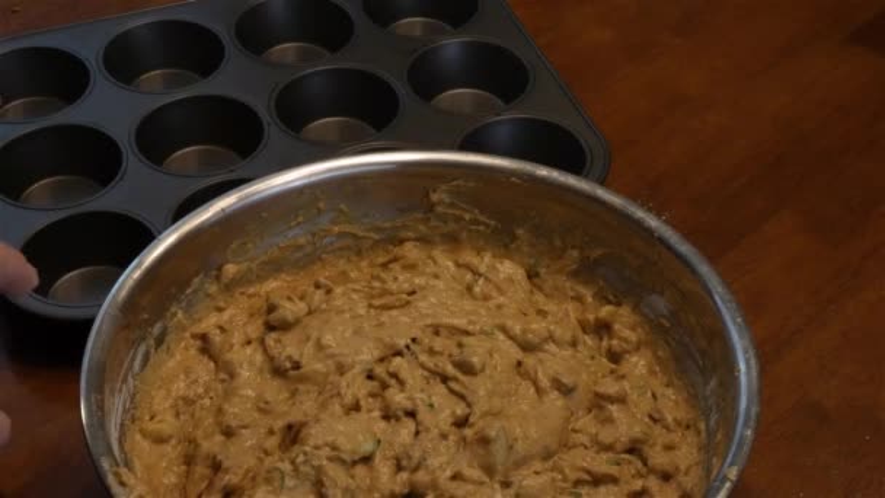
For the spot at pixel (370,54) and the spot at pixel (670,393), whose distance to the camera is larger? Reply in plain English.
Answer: For the spot at pixel (370,54) versus the spot at pixel (670,393), the deeper object is the spot at pixel (370,54).
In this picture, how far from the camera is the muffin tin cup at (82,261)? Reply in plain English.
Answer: Judging by eye, the muffin tin cup at (82,261) is 63.5cm from the camera.
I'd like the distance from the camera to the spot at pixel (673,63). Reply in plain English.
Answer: From the lens, the spot at pixel (673,63) is about 73.0cm away.
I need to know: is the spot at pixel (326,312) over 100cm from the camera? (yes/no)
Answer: No.
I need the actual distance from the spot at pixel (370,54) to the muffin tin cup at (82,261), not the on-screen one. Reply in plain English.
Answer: The straight-line distance between the spot at pixel (370,54) and the muffin tin cup at (82,261) is 18.8cm.
